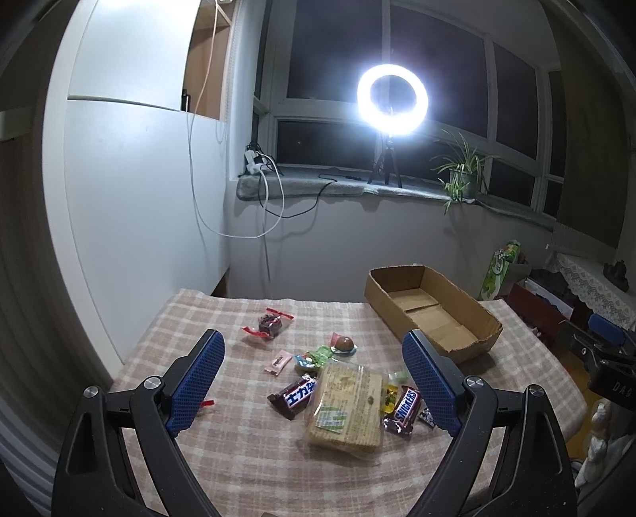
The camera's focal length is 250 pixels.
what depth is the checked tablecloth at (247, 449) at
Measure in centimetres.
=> About 20.3 cm.
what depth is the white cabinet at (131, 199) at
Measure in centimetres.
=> About 29.9 cm.
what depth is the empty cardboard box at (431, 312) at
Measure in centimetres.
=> About 45.7 cm.
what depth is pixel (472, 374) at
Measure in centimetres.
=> About 30.6 cm.
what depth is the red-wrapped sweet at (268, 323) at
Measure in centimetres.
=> About 37.3 cm.
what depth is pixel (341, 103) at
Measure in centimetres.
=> About 124.5 cm.
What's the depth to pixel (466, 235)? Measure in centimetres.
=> About 83.0 cm.
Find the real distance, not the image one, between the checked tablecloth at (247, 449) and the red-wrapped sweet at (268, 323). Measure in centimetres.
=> About 20.2 cm.
